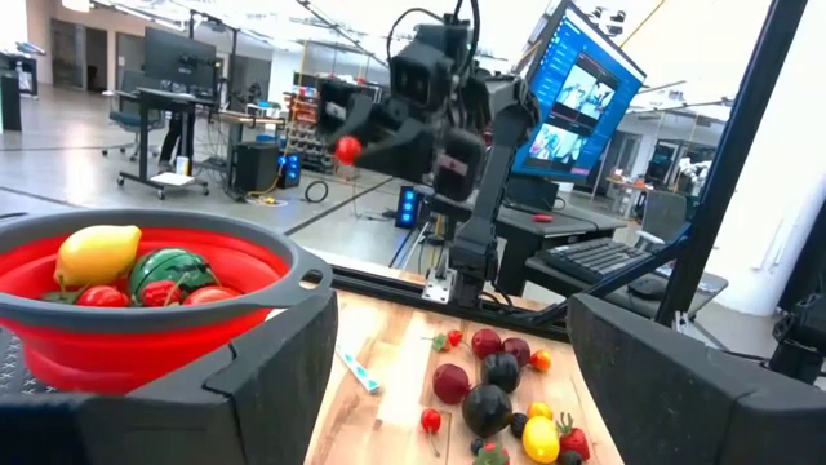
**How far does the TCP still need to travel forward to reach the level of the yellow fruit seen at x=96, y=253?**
about 6.8 inches

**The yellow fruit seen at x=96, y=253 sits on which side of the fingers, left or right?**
left

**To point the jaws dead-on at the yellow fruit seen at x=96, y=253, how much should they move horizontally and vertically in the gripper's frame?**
left by 9.3 inches / down by 2.2 inches

